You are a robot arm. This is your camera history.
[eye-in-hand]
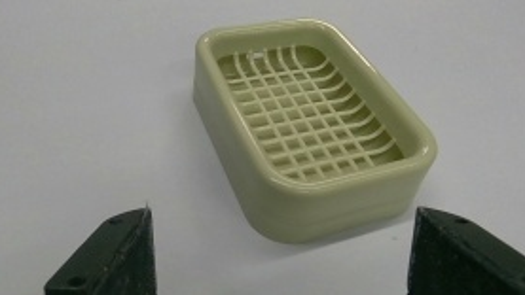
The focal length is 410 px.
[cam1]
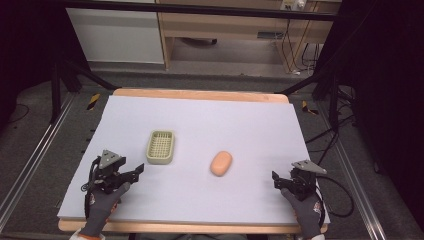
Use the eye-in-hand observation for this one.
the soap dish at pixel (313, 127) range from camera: 8.1 in
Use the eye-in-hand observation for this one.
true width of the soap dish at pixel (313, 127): 3.5 in
